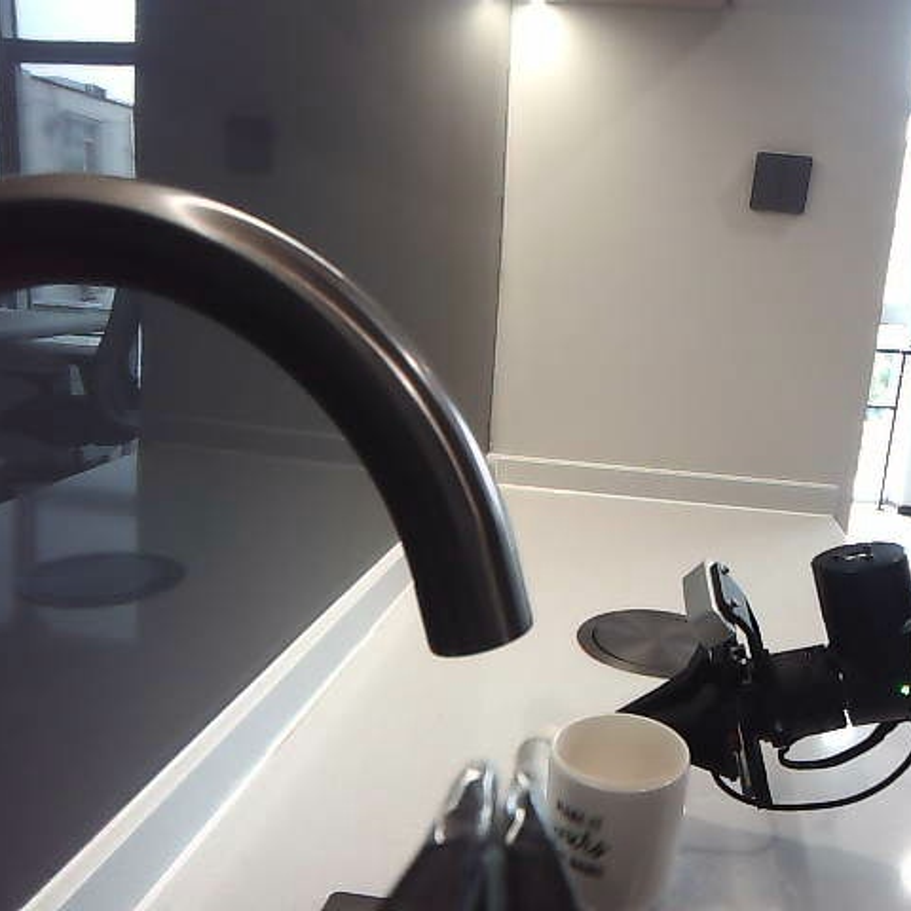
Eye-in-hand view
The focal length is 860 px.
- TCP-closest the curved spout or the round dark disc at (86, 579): the curved spout
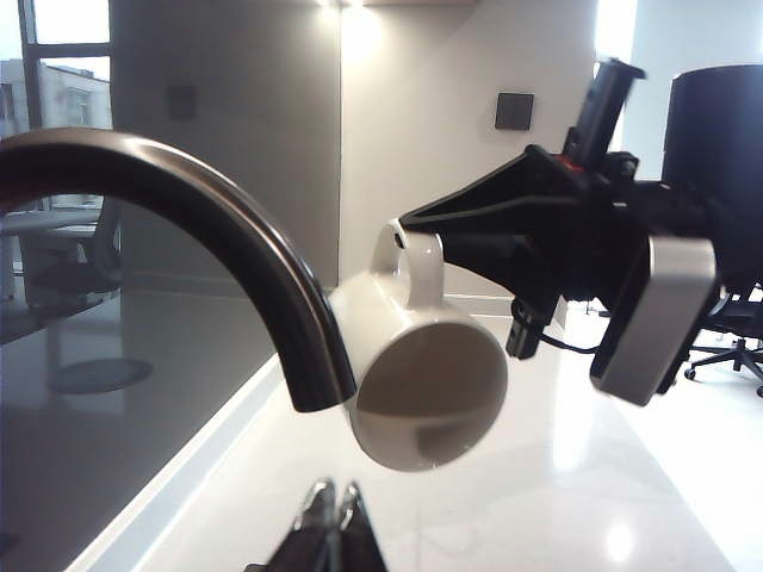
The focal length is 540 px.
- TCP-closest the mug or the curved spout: the curved spout
